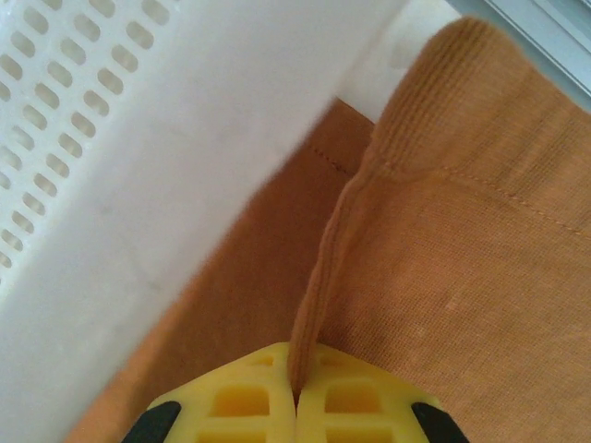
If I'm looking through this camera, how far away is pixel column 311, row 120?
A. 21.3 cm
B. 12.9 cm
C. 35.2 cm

B

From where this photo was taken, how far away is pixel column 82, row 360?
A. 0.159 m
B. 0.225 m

A

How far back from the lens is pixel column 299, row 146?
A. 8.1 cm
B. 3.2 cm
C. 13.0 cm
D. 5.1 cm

C

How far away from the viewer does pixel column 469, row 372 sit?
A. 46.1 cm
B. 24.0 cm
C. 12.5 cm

C

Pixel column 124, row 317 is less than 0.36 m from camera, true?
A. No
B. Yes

B

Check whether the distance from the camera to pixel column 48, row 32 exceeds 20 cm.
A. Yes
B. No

B

